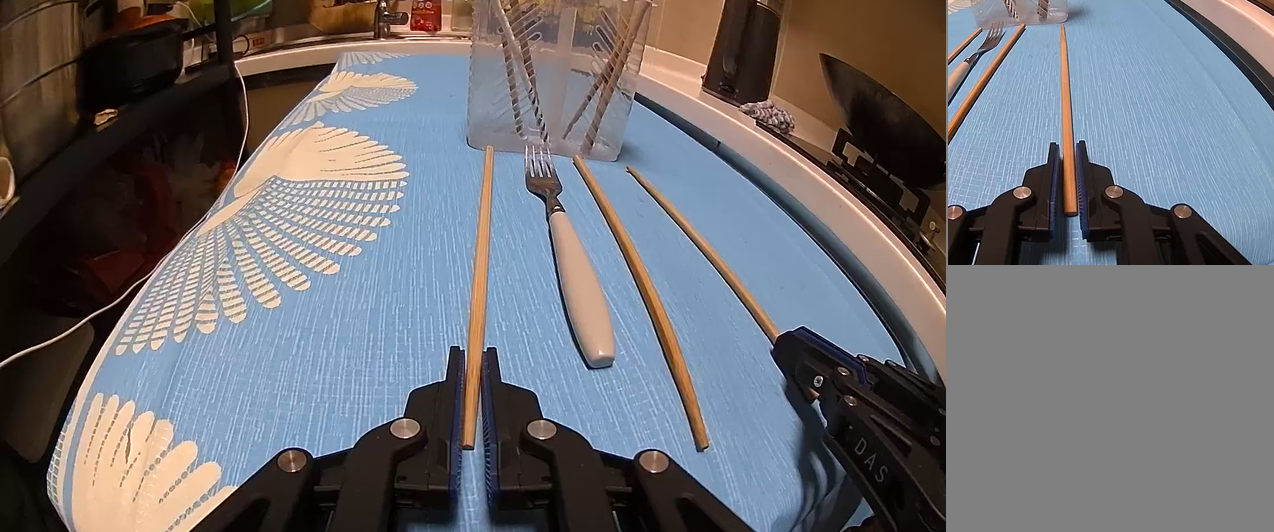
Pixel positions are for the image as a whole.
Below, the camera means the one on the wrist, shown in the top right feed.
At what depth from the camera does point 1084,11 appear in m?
0.308

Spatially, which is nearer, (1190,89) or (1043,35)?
(1190,89)

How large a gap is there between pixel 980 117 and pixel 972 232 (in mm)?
109

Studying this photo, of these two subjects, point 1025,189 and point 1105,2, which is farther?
point 1105,2

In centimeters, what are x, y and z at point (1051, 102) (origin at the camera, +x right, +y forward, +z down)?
(-4.5, 16.6, -2.3)

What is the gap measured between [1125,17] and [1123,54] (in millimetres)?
115

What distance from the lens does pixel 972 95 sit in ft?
0.515

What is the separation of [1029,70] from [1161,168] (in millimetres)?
147

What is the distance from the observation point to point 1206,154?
5.54 inches

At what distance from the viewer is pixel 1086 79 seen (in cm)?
18.8

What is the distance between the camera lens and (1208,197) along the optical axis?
0.120m

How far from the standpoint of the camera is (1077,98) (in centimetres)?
17.1

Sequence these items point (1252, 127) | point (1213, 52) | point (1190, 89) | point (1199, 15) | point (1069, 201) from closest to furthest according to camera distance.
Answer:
point (1069, 201)
point (1252, 127)
point (1190, 89)
point (1213, 52)
point (1199, 15)

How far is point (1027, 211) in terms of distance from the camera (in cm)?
7.3

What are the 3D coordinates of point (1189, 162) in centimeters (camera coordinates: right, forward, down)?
(5.0, 13.6, 2.0)

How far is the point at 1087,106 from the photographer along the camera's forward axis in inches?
6.52
